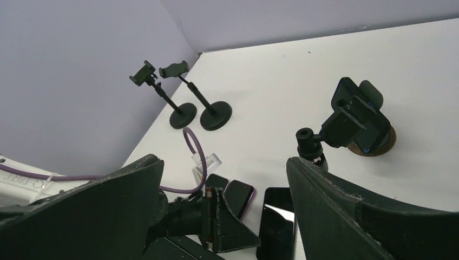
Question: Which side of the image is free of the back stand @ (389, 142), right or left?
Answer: left

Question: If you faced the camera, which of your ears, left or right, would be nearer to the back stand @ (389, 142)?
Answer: left

